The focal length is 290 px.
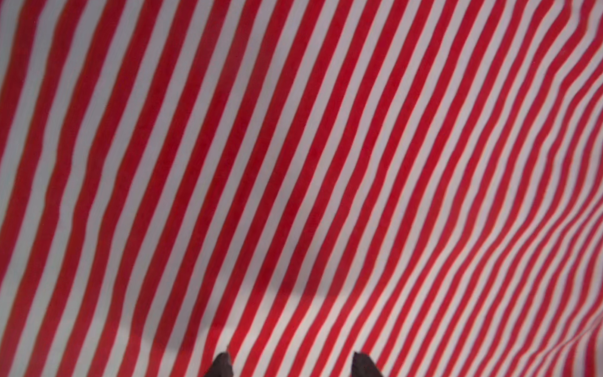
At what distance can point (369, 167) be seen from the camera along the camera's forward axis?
0.117 metres

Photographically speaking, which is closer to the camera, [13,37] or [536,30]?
[13,37]

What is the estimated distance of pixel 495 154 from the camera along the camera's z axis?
0.130m

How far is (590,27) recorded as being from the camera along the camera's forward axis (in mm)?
133

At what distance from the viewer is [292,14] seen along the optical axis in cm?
10.4

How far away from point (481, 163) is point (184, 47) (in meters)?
0.127

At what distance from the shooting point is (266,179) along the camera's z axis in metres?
0.108

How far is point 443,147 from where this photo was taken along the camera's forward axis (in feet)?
0.407

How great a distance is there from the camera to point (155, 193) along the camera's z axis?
100 mm

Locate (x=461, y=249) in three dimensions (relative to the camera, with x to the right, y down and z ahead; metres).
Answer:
(0.073, 0.026, 0.132)

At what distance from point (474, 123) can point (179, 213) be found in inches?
4.90

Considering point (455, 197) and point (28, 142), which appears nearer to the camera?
point (28, 142)

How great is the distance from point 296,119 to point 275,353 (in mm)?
89

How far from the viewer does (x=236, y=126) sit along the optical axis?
104 millimetres

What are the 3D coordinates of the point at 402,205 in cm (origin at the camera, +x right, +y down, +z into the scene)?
(4.3, 0.7, 12.3)

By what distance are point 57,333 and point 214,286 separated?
0.180 ft

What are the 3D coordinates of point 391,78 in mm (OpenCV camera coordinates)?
(35, -40, 115)

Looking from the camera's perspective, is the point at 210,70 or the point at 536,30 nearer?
the point at 210,70

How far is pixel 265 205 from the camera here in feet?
0.359

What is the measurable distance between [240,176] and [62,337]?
0.082 meters

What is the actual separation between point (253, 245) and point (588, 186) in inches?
6.49
